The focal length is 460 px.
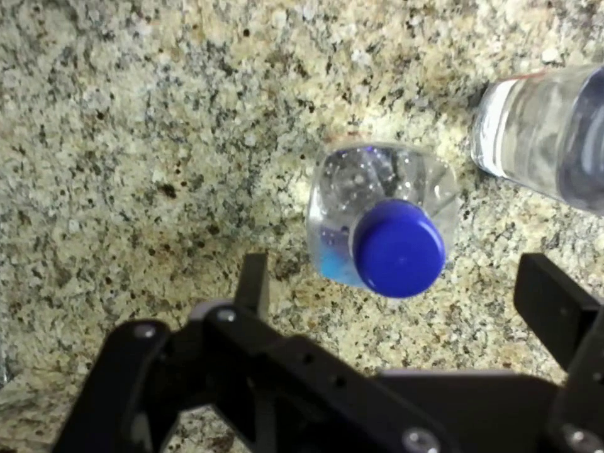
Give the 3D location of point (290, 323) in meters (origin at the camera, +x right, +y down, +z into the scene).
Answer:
(-0.009, 0.075, 0.353)

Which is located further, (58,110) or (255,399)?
(58,110)

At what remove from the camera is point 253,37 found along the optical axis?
0.305 m

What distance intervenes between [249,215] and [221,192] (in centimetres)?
2.6

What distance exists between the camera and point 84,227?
13.44 inches

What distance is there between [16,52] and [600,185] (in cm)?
35.2

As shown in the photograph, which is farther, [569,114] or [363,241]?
[569,114]

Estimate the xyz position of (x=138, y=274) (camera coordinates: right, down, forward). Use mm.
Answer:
(-123, 36, 349)

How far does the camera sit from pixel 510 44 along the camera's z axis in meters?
0.299

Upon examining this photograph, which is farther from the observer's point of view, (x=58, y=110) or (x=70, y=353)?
(x=70, y=353)

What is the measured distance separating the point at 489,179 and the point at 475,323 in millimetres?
110

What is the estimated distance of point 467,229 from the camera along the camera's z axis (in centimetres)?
33.0

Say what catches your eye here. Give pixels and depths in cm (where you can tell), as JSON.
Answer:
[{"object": "round blue cap", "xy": [399, 248], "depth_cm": 14.9}, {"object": "water bottle", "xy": [382, 216]}, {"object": "speckled tan granite counter", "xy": [143, 189], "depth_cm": 33.3}]

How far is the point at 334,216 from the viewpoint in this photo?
0.640 feet

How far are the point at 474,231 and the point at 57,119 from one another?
304mm

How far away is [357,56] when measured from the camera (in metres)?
0.305

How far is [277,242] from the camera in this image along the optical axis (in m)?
0.338

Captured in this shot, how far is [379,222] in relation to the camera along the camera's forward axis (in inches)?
5.91
